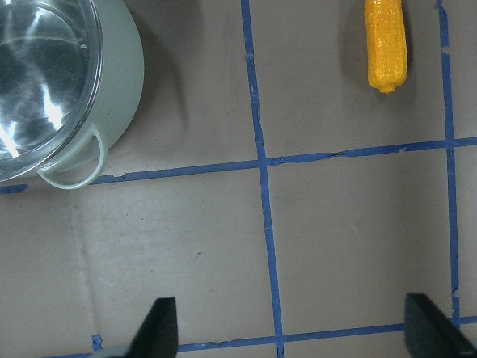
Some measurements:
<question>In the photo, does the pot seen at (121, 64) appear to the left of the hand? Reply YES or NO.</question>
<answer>YES</answer>
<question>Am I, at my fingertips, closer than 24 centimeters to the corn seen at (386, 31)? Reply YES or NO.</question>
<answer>NO</answer>
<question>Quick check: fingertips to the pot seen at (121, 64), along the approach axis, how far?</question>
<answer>8.5 inches</answer>
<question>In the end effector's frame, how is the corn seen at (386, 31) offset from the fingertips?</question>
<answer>5.0 inches right, then 7.4 inches up, then 10.7 inches forward</answer>
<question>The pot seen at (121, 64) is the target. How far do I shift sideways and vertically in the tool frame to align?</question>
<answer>5.8 inches left, then 5.5 inches up</answer>
